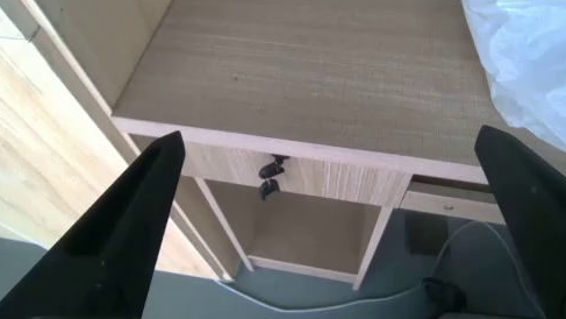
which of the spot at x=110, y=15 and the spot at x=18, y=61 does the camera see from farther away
The more distant is the spot at x=110, y=15.

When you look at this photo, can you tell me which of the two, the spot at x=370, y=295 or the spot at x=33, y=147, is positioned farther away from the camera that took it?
That would be the spot at x=370, y=295.

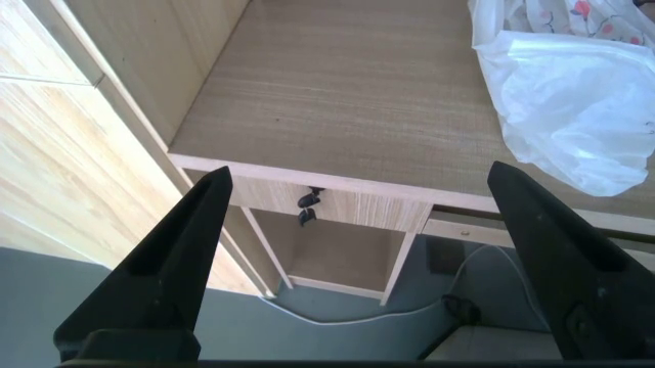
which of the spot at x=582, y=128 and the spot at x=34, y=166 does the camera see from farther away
The more distant is the spot at x=34, y=166.

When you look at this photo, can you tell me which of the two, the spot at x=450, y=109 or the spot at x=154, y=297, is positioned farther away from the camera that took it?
That would be the spot at x=450, y=109.

